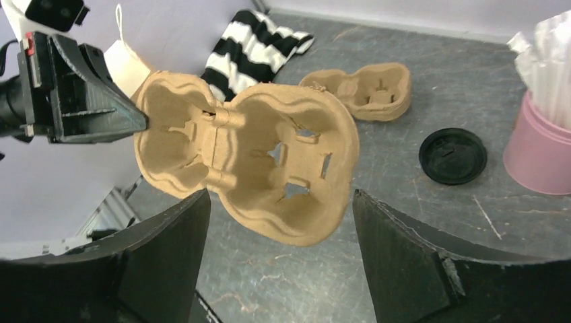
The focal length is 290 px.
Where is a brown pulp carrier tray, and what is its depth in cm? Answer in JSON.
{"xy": [209, 140], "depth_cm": 24.7}
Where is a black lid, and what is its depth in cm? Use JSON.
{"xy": [452, 156], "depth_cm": 45.8}
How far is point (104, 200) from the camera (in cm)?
84.0
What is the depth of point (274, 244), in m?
0.55
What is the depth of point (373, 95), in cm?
55.5
